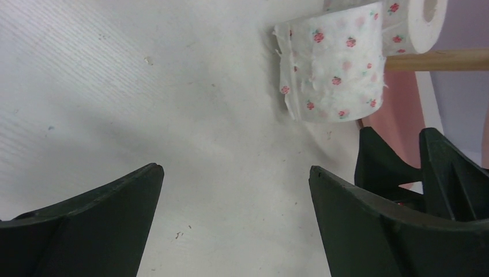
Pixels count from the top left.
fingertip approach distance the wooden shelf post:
0.234 m.
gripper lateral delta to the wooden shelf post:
0.288 m right.
